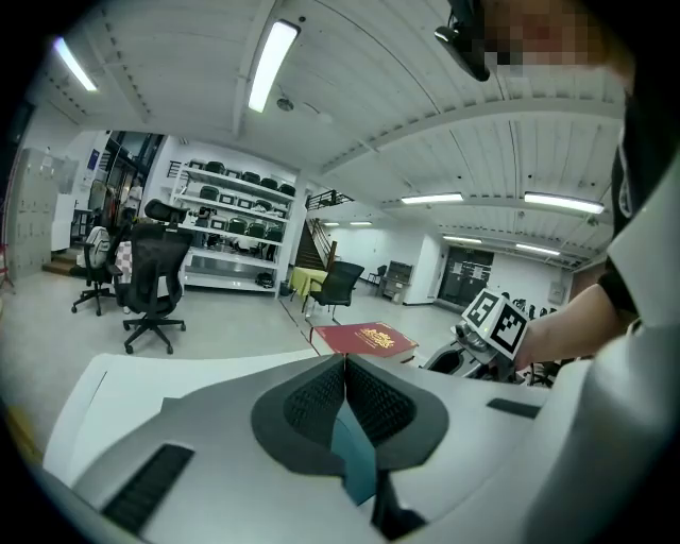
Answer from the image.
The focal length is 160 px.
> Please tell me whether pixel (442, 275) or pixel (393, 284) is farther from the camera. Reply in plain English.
Pixel (442, 275), it's more distant.
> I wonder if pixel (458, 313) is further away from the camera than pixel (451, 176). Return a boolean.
true
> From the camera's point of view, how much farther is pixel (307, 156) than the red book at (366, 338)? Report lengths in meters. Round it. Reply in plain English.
Approximately 2.4 metres.
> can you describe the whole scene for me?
it's a large white room with strip lights on the ceiling, office chairs on the floor and a shelving unit full of dark items at the back. in front are black gripper jaws and a red book with gold decoration. on the right, a person's arm reaches in next to a device with black and white markers.
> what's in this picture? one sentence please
a wide fisheye view past a pair of black gripper jaws, showing a red book with a gold emblem in a bright room with office chairs and shelves.
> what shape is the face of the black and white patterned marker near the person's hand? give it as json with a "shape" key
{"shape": "square"}
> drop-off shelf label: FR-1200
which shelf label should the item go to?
shelf label FR-1200
